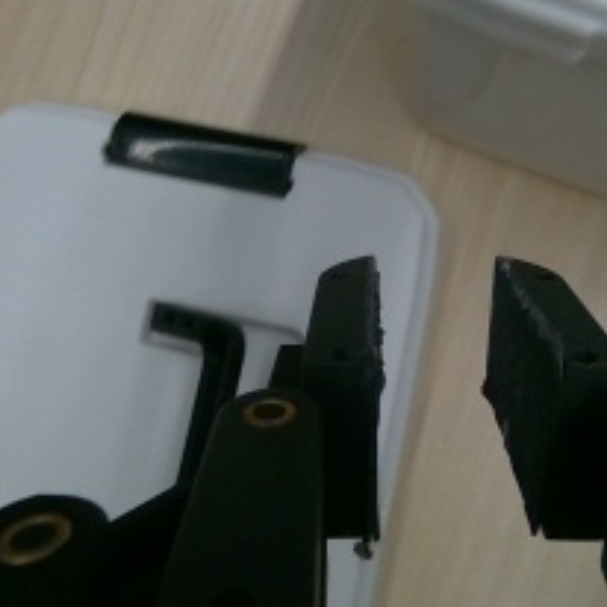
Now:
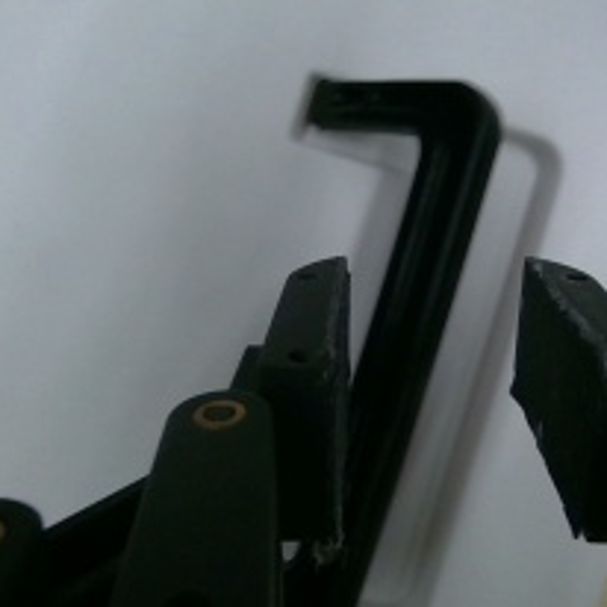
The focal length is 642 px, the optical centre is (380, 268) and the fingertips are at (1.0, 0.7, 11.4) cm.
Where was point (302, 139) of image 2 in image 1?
[147, 340]
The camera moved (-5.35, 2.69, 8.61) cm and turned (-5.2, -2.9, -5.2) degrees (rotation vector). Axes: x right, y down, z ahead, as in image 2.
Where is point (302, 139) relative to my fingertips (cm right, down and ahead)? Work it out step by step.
In image 1: (147, 340)
Lens distortion: small
Without the rotation = (147, 340) rotated by (5.2, 2.9, 5.2) degrees = (181, 261)
Disparity in y = 261 - 139 = 122 px
Pixels from centre = 261 - 268 = -7 px
Depth = (focal length · move down - pixels from centre · move ahead) / disparity = (642 · 2.69 - (-7) · 8.61) / 122 = (1726.98 - (-60.27)) / 122 = 1787.25 / 122 = 14.6 cm
Right of the camera = (x - centre x) · depth / focal length = (302 - 380) · 14.6 / 642 = -1.8 cm
Down from the camera = (y - centre y) · depth / focal length = (139 - 268) · 14.6 / 642 = -2.9 cm
Offset = (right, down, depth) - fingertips = (-1.8, -2.9, 14.6) - (1.0, 0.7, 11.4) = (-2.8, -3.6, 3.2) cm
Is that point where the fingertips would close? no
